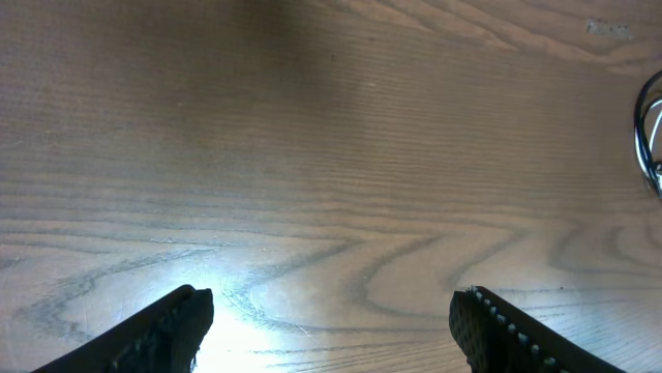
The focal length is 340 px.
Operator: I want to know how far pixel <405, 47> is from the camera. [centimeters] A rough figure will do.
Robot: 28 cm
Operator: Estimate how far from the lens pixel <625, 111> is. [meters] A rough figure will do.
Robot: 0.40 m
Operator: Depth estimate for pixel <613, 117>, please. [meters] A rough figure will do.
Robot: 0.39 m
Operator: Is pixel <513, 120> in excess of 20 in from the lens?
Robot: No
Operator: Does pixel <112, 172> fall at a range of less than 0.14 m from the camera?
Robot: No
